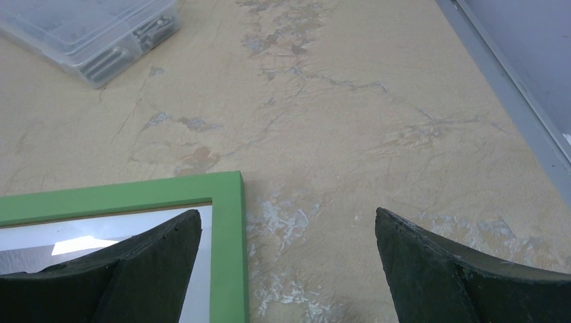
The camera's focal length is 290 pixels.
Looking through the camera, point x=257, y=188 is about 23.2 centimeters away.
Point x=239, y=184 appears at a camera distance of 21.2 centimeters.
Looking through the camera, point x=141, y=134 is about 26.5 centimeters away.
